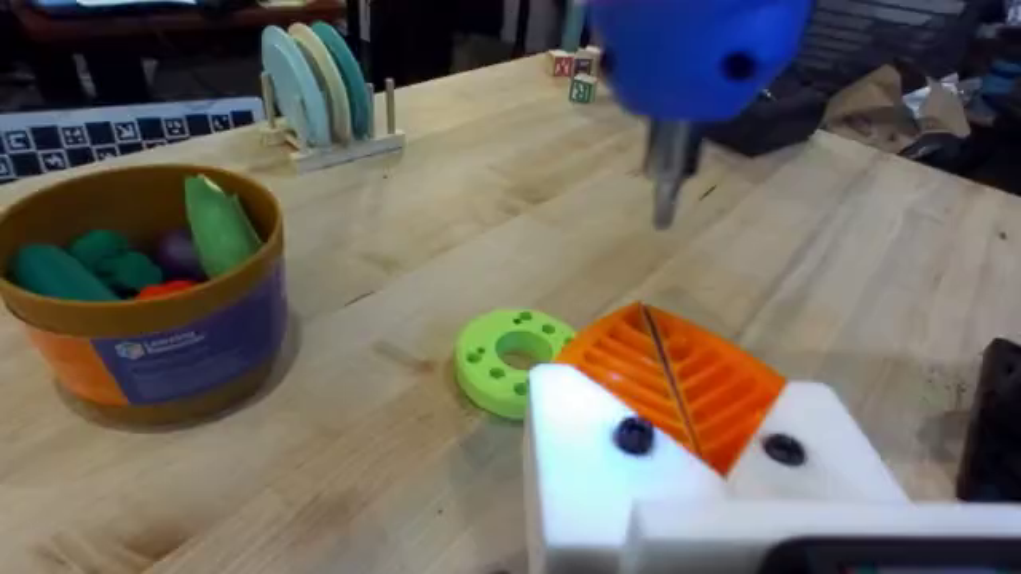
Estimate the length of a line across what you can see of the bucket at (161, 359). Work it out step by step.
Real size: about 15.5 cm
Opposite edges: (136, 167), (150, 424)
Size in pixels = sqrt((150 - 136)^2 + (424 - 167)^2) = 257 px
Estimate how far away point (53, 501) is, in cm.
28.6
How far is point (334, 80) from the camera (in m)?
0.55
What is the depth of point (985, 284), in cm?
56.2
